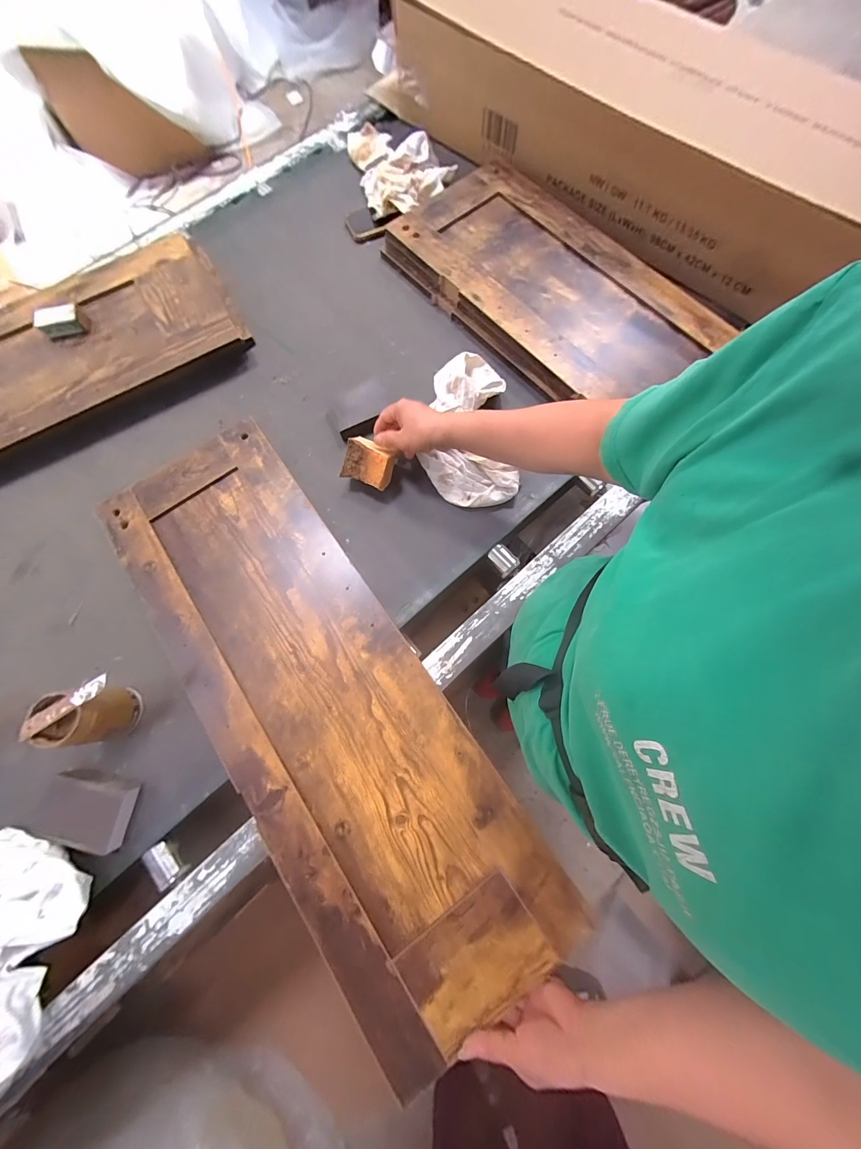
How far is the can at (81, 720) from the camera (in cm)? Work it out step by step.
Opposite edges: (21, 726), (143, 708)
Actual size ≈ 15.2 cm
Apparent size = √((143 − 21)² + (726 − 708)²) = 123 px
Focal length ≈ 370 px
Distance from the camera = focal length × actual size / apparent size = 370 × 15.2 / 123 = 45.7 cm
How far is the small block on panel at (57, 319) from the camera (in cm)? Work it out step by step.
Opposite edges: (33, 326), (85, 317)
Actual size ≈ 8.7 cm
Apparent size = √((85 − 33)² + (326 − 317)²) = 53 px
Distance from the camera = focal length × actual size / apparent size = 370 × 8.7 / 53 = 60.7 cm
